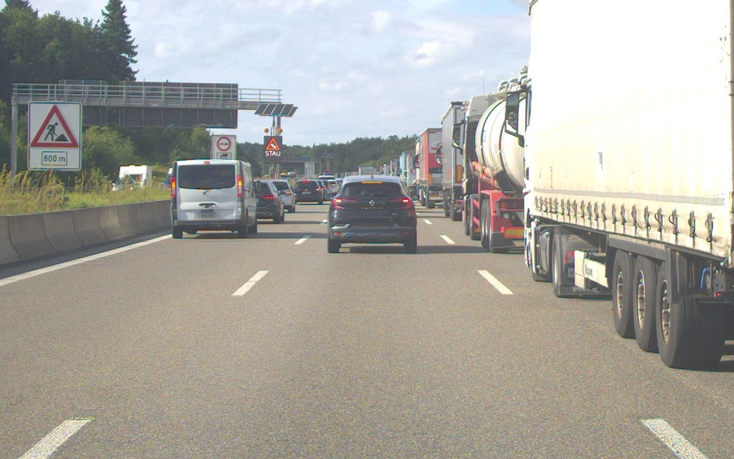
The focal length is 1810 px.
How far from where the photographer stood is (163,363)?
14.7 m

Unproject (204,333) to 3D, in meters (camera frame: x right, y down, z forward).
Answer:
(-1.57, 1.00, 17.55)

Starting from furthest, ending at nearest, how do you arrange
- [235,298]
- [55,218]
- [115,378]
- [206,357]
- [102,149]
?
[102,149]
[55,218]
[235,298]
[206,357]
[115,378]

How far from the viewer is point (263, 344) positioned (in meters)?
16.4

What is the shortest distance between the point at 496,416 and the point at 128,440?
96.7 inches

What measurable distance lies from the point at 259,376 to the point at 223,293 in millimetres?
9979

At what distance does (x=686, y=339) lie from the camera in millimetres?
14048

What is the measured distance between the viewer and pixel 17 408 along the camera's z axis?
11.9 m

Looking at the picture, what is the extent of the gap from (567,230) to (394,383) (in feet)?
36.1

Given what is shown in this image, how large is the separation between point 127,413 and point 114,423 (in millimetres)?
339

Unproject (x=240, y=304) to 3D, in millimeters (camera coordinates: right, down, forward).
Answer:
(-1498, 882, 21490)

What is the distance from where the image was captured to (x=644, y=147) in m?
15.4

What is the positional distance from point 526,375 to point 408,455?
13.6 ft

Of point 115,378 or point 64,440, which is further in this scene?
point 115,378

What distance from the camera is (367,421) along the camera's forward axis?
1132 centimetres

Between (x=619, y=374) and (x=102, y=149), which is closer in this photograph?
(x=619, y=374)

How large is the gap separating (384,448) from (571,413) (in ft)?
6.21

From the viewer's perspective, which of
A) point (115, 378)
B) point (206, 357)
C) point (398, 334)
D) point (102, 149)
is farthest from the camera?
point (102, 149)

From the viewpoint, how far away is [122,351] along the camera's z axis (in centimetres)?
1580

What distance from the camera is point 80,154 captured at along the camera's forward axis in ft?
140

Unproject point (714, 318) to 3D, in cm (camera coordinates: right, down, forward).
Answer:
(218, 55, 1131)

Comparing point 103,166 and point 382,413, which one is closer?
point 382,413

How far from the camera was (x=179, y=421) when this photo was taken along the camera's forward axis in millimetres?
11298
